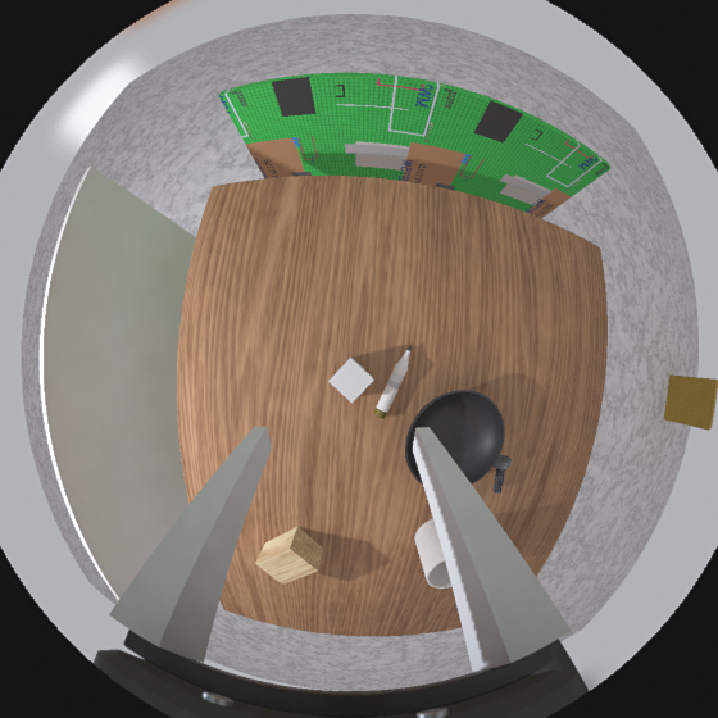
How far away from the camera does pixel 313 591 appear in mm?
360

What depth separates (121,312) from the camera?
36.1 centimetres

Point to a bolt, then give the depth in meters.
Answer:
(500, 472), 0.330 meters

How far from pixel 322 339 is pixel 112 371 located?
0.474m

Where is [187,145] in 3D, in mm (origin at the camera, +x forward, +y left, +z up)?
(999, 1190, 1484)

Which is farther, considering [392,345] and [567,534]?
[567,534]

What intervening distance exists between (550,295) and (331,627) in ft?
2.878

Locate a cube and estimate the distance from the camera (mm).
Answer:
[351, 380], 308 mm

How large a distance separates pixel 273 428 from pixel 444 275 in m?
0.340

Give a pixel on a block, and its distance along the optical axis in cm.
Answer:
(290, 555), 29.5 cm

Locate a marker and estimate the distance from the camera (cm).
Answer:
(392, 386), 33.0 cm

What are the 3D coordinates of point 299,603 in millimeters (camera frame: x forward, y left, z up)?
(361, 133, -546)

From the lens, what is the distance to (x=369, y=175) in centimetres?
54.4

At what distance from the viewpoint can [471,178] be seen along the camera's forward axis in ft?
1.594

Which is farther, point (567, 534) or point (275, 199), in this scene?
point (567, 534)

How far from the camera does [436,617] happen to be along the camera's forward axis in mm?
362

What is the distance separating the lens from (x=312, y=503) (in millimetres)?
353

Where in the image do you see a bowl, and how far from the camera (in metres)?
[462,431], 0.345 metres

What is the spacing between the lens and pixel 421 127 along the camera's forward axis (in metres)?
0.350

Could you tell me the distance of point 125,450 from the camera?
37.3 cm

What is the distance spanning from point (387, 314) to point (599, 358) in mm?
451
